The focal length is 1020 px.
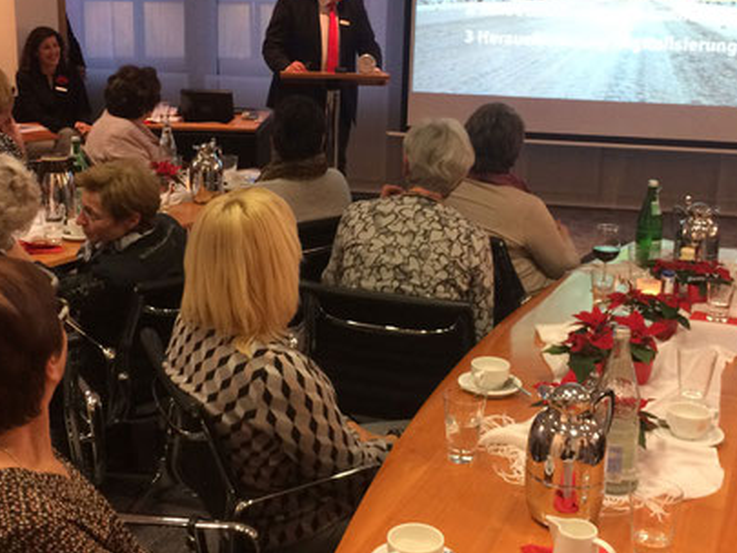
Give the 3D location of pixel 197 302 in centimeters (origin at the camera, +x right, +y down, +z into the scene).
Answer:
(-36, 6, 215)

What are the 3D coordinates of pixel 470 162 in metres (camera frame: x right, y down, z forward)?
(0.34, -0.38, 3.43)

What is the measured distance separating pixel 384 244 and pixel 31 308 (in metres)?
1.71

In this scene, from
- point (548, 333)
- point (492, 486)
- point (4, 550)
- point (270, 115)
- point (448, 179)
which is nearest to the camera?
point (4, 550)

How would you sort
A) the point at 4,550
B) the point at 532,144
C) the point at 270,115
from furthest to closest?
the point at 532,144 > the point at 270,115 > the point at 4,550

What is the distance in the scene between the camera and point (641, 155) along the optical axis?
8.38 metres

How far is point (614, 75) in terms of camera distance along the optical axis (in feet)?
26.6

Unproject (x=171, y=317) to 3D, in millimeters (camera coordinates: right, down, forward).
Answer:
(-596, 124, 3083)

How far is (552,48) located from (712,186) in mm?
1722

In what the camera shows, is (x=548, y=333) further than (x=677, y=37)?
No

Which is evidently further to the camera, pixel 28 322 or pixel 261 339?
pixel 261 339

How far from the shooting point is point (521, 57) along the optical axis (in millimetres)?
8171

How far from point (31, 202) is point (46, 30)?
4859 millimetres

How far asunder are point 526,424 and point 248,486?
2.00 ft

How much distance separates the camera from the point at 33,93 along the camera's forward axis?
7.18 m

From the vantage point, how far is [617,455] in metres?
1.92

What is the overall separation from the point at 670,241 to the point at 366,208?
1417 millimetres

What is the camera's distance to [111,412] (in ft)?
10.5

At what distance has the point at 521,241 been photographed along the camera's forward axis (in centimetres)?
368

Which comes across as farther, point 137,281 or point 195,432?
point 137,281

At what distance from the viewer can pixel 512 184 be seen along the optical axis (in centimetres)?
393

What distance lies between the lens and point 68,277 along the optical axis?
130 inches

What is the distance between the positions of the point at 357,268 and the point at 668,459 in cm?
134
